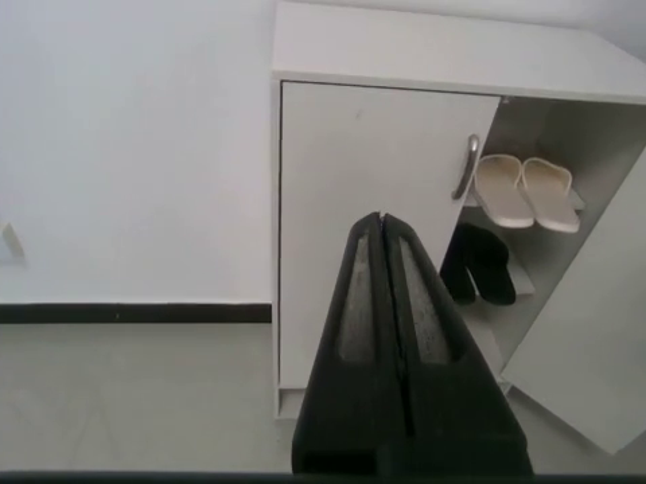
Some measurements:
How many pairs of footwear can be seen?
Two pairs
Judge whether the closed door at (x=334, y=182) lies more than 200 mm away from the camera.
yes
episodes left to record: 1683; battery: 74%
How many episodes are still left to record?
1683 episodes
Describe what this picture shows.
A dark gripper points toward a white cabinet against a white wall, with one door open to reveal light slippers above dark footwear on shelves.
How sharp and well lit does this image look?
It is slightly soft and low in detail, with even, fairly dull lighting.
